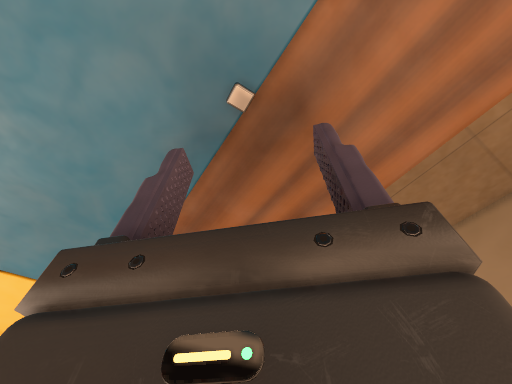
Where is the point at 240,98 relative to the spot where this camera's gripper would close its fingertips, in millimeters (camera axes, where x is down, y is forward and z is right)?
(-34, 4, -6)

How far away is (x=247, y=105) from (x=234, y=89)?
1.3 cm

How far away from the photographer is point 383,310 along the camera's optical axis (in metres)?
0.04

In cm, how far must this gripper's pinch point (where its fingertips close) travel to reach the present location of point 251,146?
3.6

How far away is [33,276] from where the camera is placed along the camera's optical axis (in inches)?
11.41

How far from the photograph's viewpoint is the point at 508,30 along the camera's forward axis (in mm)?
139

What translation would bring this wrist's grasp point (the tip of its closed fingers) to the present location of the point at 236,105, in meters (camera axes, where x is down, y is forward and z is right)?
(-0.031, 0.007, -0.009)

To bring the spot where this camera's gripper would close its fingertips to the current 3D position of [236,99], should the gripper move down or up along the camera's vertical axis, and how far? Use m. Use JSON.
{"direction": "up", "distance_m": 0.034}

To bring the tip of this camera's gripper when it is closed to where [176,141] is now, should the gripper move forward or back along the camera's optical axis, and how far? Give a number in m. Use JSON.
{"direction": "forward", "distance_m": 0.027}

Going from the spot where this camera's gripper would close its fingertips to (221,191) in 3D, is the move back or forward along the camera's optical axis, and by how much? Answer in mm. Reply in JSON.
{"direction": "forward", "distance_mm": 64}

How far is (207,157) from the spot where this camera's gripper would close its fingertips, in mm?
49

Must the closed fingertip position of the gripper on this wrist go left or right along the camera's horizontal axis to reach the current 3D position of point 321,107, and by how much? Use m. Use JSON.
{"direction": "right", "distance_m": 0.050}

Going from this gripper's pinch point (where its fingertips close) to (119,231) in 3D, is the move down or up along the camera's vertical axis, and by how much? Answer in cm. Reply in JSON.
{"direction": "down", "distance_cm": 4.2}

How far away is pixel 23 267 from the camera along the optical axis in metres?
0.28

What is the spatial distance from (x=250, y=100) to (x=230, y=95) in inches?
0.52

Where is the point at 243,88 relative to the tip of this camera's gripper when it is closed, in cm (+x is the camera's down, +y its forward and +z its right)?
(-3.9, 0.1, -0.4)

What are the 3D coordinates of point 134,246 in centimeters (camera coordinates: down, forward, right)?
(1.6, 7.0, -3.6)

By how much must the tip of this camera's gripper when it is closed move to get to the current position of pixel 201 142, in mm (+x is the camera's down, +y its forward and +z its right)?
(-11, 27, -36)

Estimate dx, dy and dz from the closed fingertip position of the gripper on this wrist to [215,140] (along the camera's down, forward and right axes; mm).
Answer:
(-12, 26, -26)

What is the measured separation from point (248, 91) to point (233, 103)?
0.49 inches
